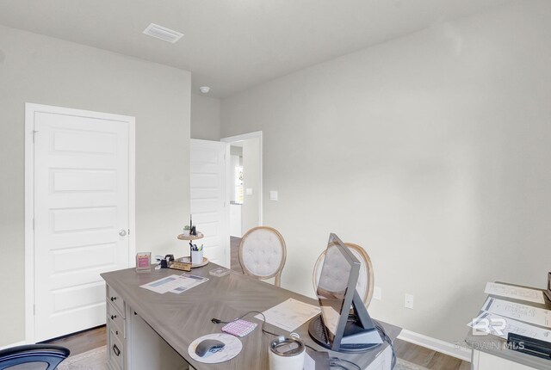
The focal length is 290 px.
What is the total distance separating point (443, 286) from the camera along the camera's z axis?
7.92 ft

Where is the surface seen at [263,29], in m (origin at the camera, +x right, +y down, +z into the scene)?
(-0.10, -1.37, 2.56)

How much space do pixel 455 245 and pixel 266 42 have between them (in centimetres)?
247

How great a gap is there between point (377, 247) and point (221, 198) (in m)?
2.57

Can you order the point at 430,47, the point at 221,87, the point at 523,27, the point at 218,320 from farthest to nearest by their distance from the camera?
1. the point at 221,87
2. the point at 430,47
3. the point at 523,27
4. the point at 218,320

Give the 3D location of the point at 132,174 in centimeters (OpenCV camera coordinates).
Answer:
(-154, -12, 313)

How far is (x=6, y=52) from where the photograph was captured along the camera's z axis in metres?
2.48

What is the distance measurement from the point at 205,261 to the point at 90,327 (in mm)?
1624

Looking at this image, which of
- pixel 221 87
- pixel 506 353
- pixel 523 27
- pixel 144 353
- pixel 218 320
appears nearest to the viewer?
pixel 506 353

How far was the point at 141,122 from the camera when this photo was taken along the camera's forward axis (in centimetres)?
320

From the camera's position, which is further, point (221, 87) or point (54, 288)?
point (221, 87)

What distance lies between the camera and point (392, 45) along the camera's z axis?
2729 mm

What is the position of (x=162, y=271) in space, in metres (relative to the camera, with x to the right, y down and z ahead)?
(-0.81, 0.62, 2.09)

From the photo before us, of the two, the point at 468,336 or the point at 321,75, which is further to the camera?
the point at 321,75

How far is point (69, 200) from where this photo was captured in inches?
109

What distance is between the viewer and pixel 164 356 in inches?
73.0

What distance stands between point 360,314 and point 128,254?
2724 millimetres

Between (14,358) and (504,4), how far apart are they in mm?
3493

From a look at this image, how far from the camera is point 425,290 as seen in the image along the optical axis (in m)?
2.51

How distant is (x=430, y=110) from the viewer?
2502 mm

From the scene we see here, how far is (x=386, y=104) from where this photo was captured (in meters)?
2.77

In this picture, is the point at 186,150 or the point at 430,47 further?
the point at 186,150

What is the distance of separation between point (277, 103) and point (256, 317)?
294 centimetres
